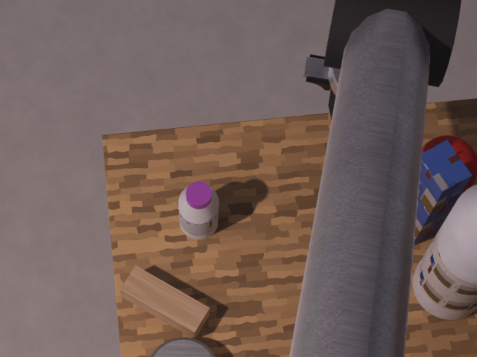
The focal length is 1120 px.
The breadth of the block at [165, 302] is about 0.04 m.
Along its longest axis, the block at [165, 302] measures 0.11 m.
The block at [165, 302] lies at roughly 1.32 m from the camera.
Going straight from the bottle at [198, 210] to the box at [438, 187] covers 0.28 m.
